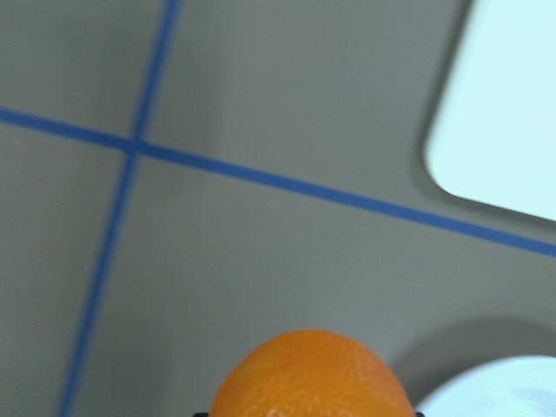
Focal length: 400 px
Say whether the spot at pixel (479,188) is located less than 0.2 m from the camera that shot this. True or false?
false
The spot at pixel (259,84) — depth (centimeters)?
approximately 30.1 cm
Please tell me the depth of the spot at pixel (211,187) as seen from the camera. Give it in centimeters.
approximately 30.6 cm
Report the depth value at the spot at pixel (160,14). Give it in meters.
approximately 0.292 m
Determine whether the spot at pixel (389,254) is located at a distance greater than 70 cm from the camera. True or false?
false
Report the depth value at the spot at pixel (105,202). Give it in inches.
approximately 11.9 in
